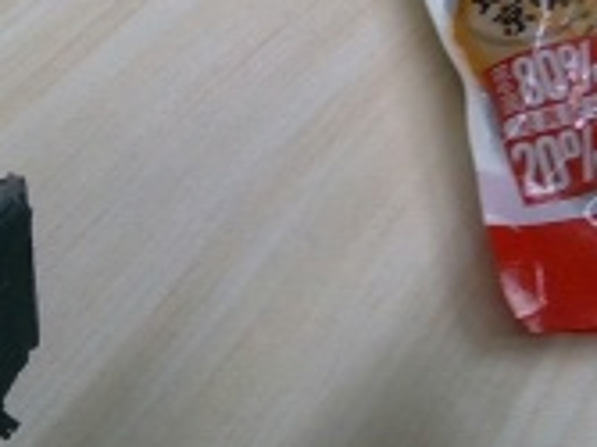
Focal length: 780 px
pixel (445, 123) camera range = 16cm
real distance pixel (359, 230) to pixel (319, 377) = 3cm
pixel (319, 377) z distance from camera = 13cm
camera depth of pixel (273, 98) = 15cm
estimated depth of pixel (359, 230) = 14cm
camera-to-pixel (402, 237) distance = 14cm
